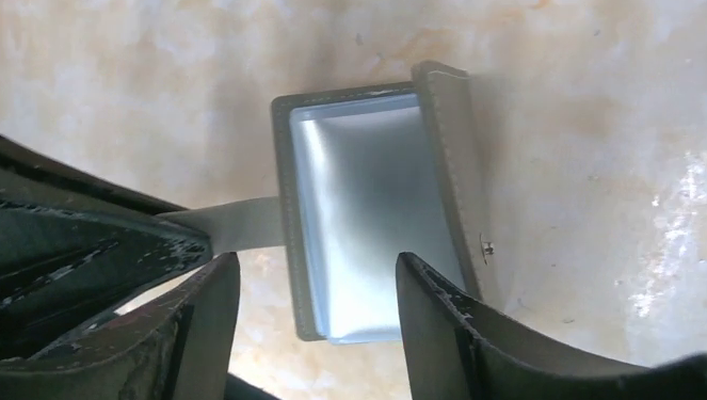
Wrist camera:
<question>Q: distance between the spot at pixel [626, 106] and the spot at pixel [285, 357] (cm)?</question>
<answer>18.2 centimetres</answer>
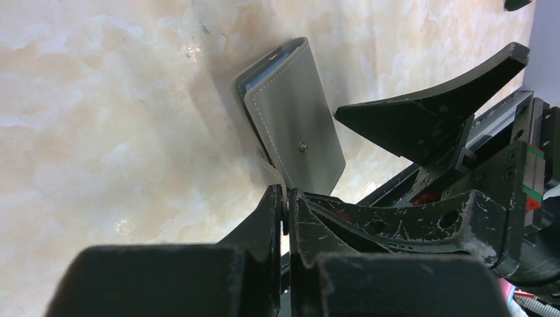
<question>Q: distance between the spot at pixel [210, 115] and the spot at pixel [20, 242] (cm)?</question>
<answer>10.9 centimetres</answer>
